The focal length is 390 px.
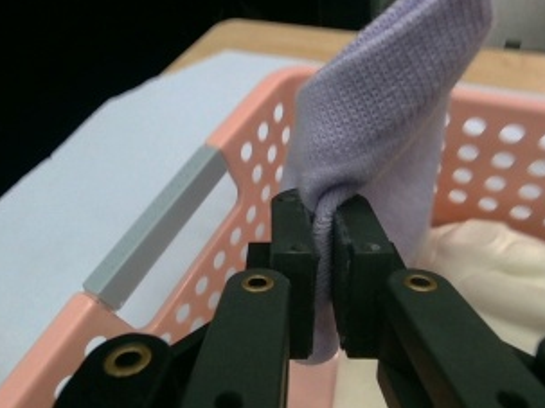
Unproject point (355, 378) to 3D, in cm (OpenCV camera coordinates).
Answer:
(3.8, 7.9, 17.6)

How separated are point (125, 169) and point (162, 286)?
0.119m

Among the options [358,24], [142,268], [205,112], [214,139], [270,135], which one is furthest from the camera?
[358,24]

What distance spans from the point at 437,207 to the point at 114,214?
21.8 cm

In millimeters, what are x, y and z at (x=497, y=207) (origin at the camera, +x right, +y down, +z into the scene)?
(113, 2, 191)

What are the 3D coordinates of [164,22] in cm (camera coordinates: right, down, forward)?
(-31.3, -53.0, 114.4)

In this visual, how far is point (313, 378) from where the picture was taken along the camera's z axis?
18.1cm

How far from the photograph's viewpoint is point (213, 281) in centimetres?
19.2

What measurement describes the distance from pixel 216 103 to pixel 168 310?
21.6 cm

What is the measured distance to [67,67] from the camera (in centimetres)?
96.3

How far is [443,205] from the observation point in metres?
0.210

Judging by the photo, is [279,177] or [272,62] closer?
[279,177]

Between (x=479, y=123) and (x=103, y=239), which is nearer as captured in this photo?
(x=479, y=123)

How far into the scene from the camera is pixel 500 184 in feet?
0.592

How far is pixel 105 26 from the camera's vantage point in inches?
39.62

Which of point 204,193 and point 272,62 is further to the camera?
point 272,62

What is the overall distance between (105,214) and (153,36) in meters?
0.999

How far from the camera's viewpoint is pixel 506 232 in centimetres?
18.0

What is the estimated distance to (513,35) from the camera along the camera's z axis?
4.407ft

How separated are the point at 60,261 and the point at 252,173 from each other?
16.1 cm

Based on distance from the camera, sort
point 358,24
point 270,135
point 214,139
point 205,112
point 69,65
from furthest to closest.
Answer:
point 358,24 > point 69,65 > point 205,112 > point 270,135 > point 214,139

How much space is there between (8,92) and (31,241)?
773 mm

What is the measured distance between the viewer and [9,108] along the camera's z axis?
89.4cm
